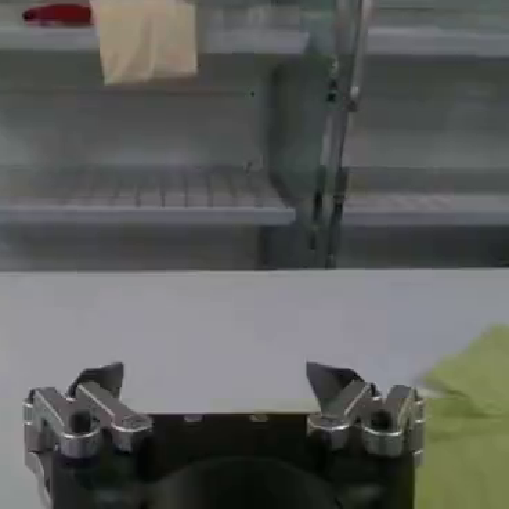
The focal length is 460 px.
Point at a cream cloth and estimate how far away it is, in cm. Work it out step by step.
Location: (147, 29)
Edges: (100, 42), (195, 38)
Span in pixels = √((195 - 100)² + (42 - 38)²) = 95 px
Real span ≈ 18.7 cm
Depth = focal length · real span / span in pixels = 460 · 18.7 / 95 = 90.5 cm
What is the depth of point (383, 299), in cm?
52.1
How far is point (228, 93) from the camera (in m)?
1.29
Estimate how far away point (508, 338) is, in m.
0.45
